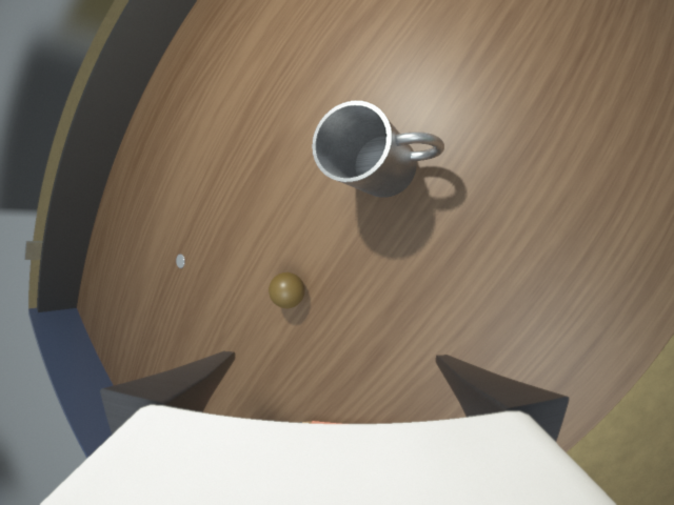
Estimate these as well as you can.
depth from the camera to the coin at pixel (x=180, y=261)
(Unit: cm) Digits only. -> 49.5
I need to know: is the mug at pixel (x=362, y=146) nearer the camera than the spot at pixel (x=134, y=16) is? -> Yes
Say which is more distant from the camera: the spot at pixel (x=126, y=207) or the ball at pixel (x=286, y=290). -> spot at pixel (x=126, y=207)
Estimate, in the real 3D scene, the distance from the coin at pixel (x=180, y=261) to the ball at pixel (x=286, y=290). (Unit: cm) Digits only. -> 24.7
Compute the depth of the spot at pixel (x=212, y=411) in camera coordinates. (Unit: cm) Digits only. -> 48.0
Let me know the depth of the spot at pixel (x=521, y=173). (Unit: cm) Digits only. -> 28.0
